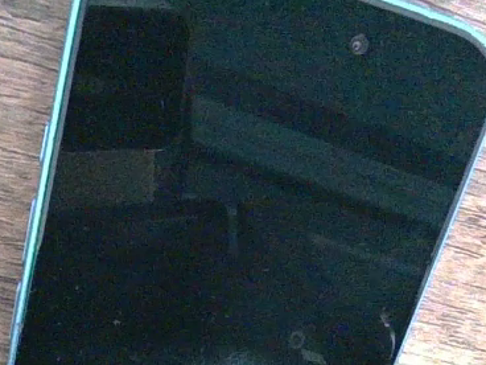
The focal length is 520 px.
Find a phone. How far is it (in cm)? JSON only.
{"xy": [266, 130], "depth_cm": 8.3}
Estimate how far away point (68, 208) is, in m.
0.081
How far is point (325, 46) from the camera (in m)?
0.081
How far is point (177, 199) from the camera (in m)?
0.084
